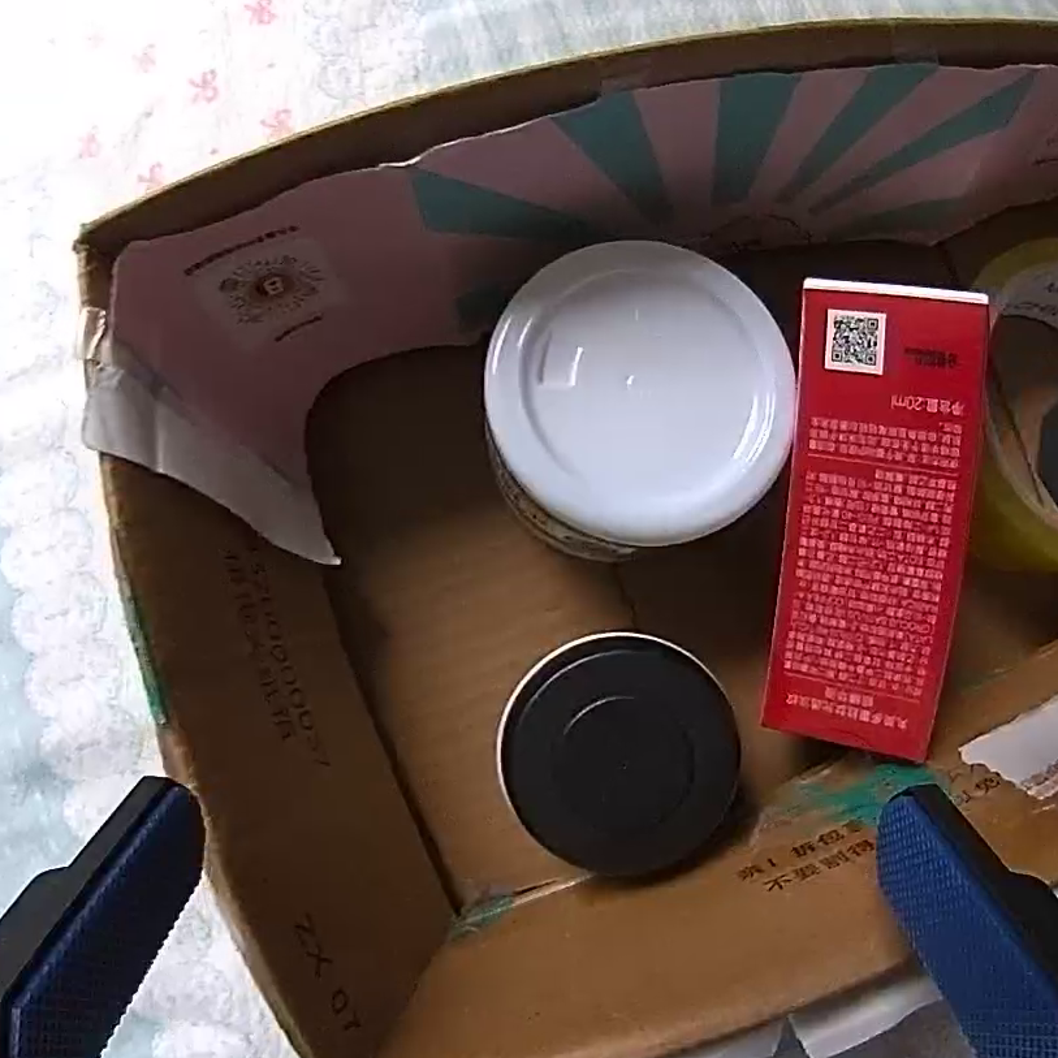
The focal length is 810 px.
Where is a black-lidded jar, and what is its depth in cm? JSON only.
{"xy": [618, 754], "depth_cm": 16.6}
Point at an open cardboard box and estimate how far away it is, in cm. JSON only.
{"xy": [544, 988], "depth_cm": 14.3}
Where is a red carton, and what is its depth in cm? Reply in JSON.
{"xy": [879, 519], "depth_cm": 16.4}
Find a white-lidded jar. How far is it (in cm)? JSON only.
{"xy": [638, 389], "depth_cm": 16.8}
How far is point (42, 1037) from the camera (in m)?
0.061
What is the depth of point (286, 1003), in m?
0.115
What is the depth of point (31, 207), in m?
0.229
